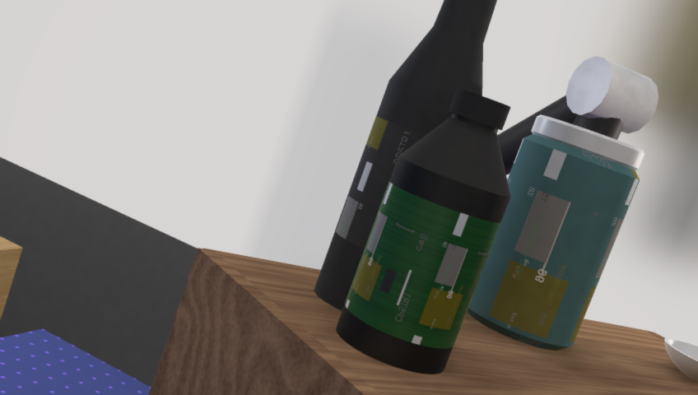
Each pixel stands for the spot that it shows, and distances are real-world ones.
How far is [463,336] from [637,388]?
133mm

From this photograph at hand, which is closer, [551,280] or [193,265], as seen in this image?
[193,265]

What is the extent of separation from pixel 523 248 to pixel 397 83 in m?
0.161

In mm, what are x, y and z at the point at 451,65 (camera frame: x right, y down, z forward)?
(59, -76, 494)

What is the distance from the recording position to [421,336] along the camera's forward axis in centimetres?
43.8

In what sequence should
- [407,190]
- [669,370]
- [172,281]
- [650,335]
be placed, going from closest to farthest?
[407,190]
[669,370]
[650,335]
[172,281]

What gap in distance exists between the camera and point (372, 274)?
1.458ft

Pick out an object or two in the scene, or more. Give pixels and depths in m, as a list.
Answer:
- bottle (430, 240): 0.430 m

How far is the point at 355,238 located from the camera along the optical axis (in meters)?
0.506

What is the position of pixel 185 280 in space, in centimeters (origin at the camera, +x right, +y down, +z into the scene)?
(-94.9, 48.0, 495.3)

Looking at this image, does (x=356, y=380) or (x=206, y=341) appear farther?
(x=206, y=341)

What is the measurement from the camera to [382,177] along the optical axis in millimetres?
500

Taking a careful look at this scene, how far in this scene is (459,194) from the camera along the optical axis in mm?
426

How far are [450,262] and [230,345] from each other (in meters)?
0.137

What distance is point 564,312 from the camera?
588 mm

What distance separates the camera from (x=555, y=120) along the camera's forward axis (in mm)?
588

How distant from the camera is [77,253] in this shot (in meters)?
4.740

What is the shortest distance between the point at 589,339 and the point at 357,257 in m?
0.275
